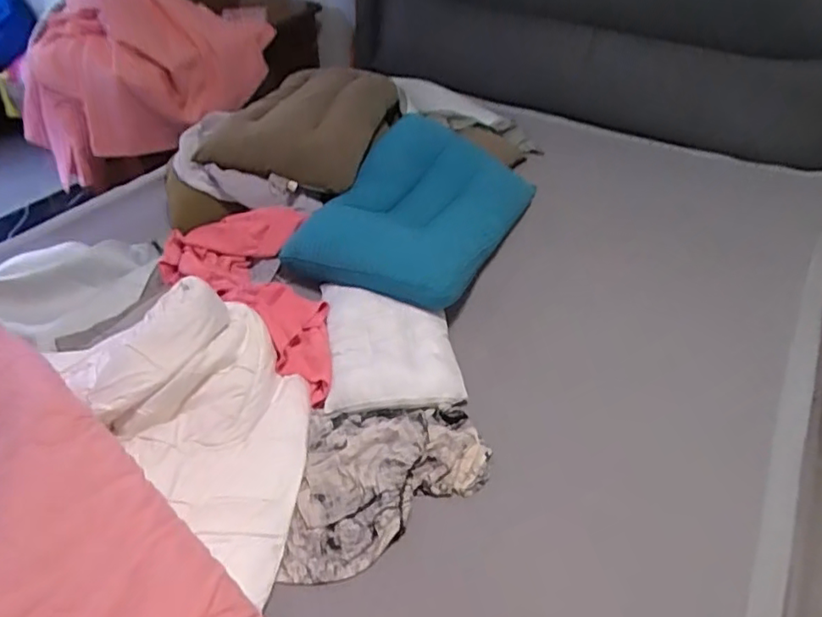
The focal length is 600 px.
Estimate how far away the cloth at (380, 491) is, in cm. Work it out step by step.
Opposite edges: (301, 480), (487, 480)
Real size ≈ 31.0 cm
Size in the image = 487 - 301 = 186 px
Depth = focal length × real size / size in the image = 600 × 31.0 / 186 = 100.0 cm
